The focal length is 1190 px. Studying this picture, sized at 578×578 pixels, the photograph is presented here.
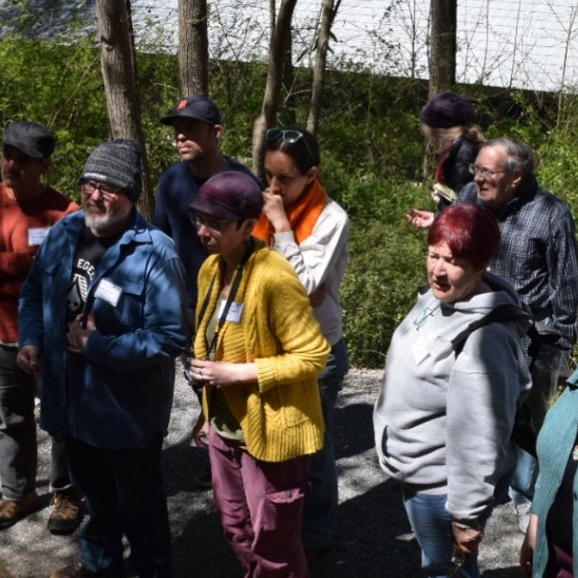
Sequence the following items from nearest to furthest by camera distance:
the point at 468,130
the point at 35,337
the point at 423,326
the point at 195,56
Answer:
the point at 423,326, the point at 35,337, the point at 468,130, the point at 195,56

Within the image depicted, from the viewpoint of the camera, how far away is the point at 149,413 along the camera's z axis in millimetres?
4562

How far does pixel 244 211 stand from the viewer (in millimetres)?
4120

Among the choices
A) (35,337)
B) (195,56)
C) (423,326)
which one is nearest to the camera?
(423,326)

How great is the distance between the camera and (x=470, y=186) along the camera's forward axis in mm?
5530

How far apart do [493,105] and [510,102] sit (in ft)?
0.73

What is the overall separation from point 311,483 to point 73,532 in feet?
4.01

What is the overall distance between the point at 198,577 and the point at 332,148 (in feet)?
34.6

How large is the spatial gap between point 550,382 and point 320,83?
5.52m

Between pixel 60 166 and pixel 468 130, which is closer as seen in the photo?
pixel 468 130

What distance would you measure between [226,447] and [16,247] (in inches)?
62.9

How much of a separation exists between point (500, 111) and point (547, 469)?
509 inches

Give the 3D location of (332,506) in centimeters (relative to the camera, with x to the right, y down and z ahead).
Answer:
(19, 94, 516)

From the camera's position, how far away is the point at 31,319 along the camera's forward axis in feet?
16.0

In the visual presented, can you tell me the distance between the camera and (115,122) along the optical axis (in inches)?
319

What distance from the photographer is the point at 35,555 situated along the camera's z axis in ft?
17.5

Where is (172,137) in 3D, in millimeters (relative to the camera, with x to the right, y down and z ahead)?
(-1303, -1703, 13331)

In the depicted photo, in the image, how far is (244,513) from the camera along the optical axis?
4512 millimetres

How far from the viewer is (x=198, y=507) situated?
19.0 feet

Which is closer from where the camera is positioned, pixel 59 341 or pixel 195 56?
pixel 59 341

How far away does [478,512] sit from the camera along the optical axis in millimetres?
3904

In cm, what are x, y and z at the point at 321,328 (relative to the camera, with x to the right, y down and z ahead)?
(13, 17, 498)
